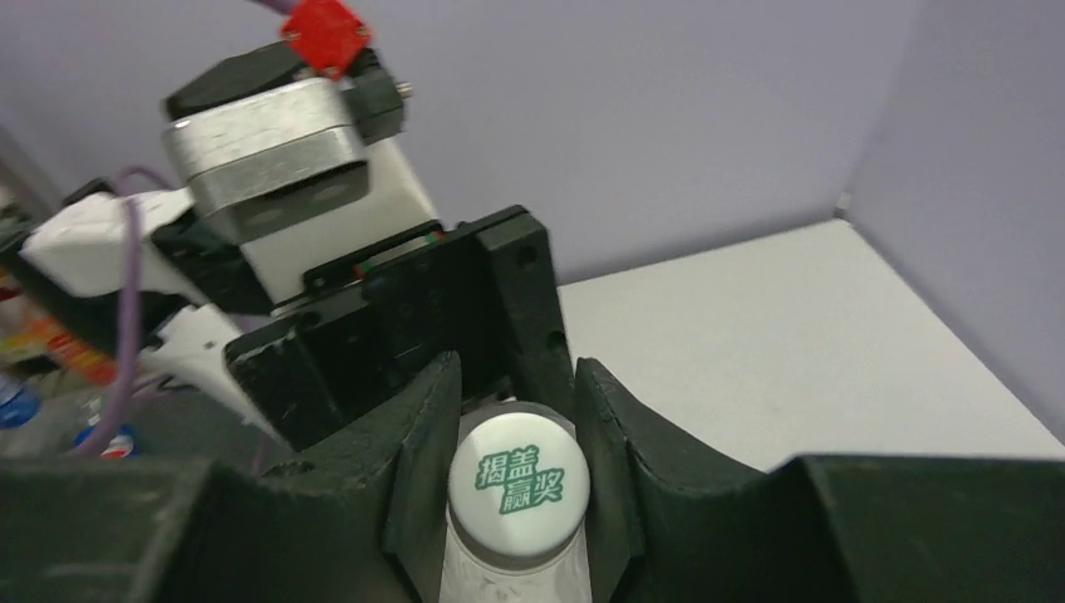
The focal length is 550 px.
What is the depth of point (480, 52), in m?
0.577
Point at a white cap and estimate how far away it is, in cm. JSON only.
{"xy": [519, 467], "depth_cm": 11.2}
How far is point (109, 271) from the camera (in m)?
0.367
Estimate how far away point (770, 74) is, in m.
0.683
